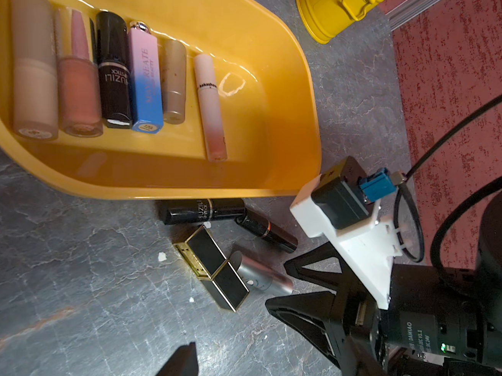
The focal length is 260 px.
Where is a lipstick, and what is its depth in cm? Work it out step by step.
Pixel: (110, 23)
Endpoints: (109, 11), (117, 127)
Span in pixels = √((117 − 109)² + (127 − 11)²) = 116 px
Real span ≈ 7.9 cm
Distance = focal length × real span ÷ span in pixels = 260 × 7.9 ÷ 116 = 17.7 cm
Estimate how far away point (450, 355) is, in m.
0.168
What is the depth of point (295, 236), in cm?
32.7
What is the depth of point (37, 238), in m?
0.161
